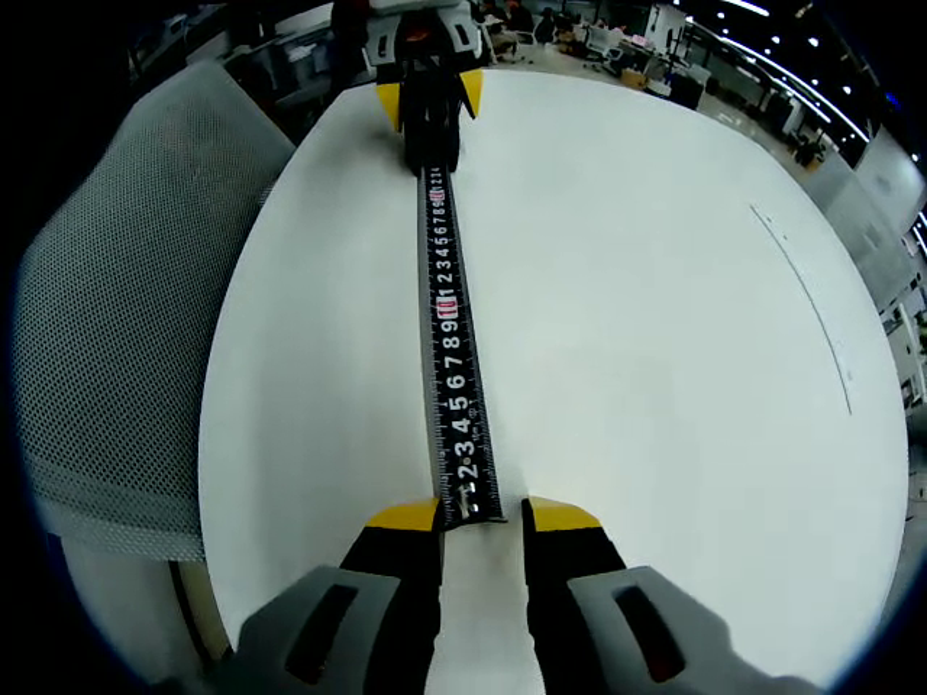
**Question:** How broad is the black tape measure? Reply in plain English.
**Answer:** About 2.5 centimeters across.

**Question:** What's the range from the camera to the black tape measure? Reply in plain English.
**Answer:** 12.8 centimeters.

